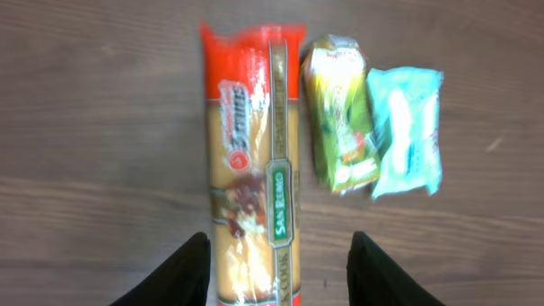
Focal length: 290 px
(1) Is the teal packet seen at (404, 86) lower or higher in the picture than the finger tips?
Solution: Higher.
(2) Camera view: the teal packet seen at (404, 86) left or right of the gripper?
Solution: Right.
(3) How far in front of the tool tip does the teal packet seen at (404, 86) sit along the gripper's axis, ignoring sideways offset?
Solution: Approximately 20.3 cm.
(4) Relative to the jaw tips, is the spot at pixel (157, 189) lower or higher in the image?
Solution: Higher.
